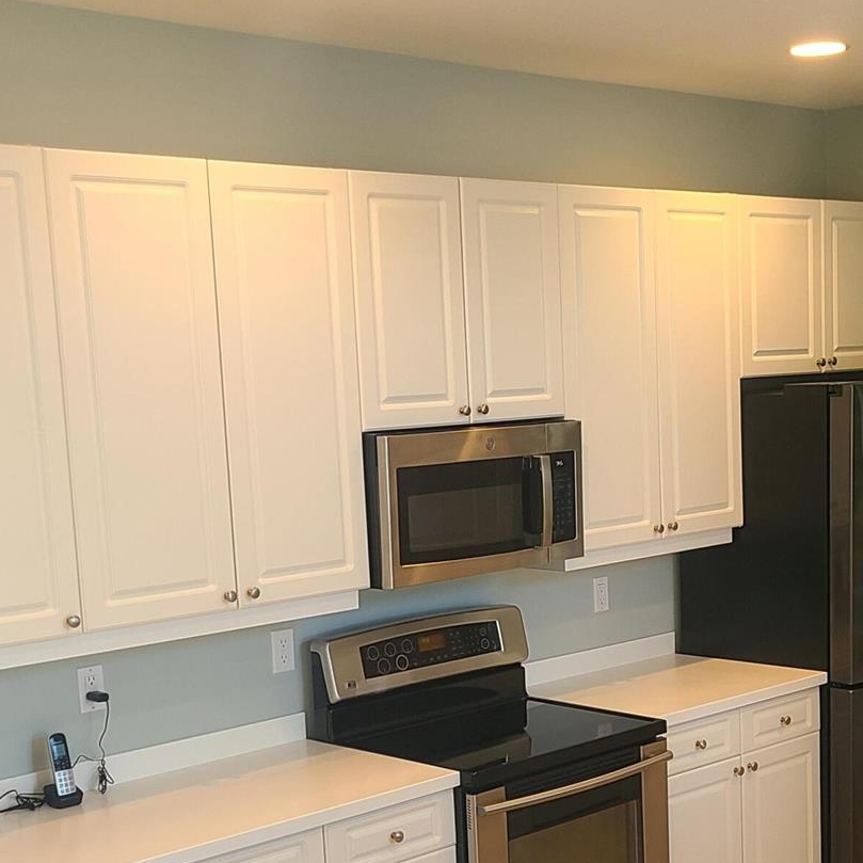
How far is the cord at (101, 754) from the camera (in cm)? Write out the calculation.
Opposite edges: (96, 689), (107, 793)
Actual size ~ 25.9 cm
Apparent size = sqrt((107 - 96)**2 + (793 - 689)**2) = 105 px
Focal length ~ 1640 px
Distance from the camera = focal length * actual size / apparent size = 1640 * 25.9 / 105 = 404.5 cm
